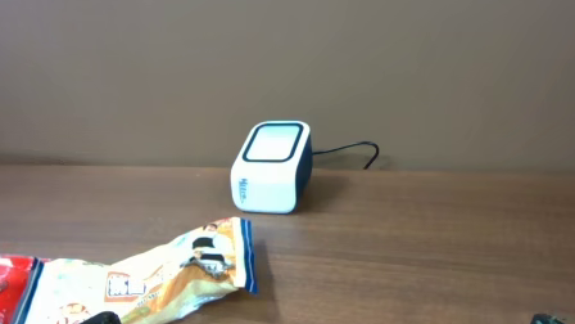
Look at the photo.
* **the spot at [324, 26] z-depth:** 58 cm.
* **the spot at [376, 197] depth estimate:** 54 cm.
* **the spot at [470, 261] depth (from camera):** 39 cm.
* **nearer item, the spot at [496, 229] vs the spot at [217, 135]:** The spot at [496, 229].
* **depth to the spot at [308, 295]:** 38 cm.
* **the spot at [153, 266] camera depth:** 40 cm.
* **line length the spot at [324, 26] to the spot at [217, 135]:** 25 cm.
